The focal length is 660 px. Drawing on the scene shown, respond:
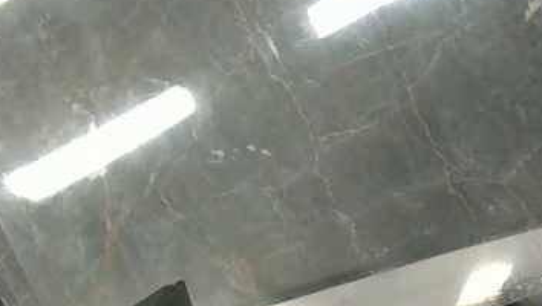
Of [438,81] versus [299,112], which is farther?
[299,112]

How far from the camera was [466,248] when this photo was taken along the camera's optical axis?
0.148 m

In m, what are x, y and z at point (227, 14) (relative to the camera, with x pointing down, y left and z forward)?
(-0.035, 0.011, 0.177)

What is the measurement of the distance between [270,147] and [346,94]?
0.091 feet

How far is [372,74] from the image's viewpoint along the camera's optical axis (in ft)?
0.516

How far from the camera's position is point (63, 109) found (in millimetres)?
219

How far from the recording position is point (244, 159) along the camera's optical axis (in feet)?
0.603

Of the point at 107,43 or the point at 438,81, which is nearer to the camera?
the point at 438,81

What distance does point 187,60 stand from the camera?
7.37 inches

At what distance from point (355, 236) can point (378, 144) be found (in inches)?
1.00

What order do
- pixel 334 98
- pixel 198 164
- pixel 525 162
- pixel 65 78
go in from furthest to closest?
pixel 65 78, pixel 198 164, pixel 334 98, pixel 525 162

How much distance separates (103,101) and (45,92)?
0.083 ft

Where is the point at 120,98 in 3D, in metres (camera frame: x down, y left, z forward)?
(-0.015, 0.044, 0.205)

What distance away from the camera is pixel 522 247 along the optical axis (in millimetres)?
139

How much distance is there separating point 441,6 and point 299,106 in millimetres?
44

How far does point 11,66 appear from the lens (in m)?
0.228

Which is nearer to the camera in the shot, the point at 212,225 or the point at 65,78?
the point at 212,225

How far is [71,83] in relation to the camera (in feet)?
0.704

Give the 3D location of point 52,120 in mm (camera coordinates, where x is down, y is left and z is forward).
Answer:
(-10, 69, 223)

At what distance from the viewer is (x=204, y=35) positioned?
182 millimetres

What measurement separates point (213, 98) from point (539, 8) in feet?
0.290

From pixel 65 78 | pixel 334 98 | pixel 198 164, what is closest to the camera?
pixel 334 98

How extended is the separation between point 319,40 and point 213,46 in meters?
0.032
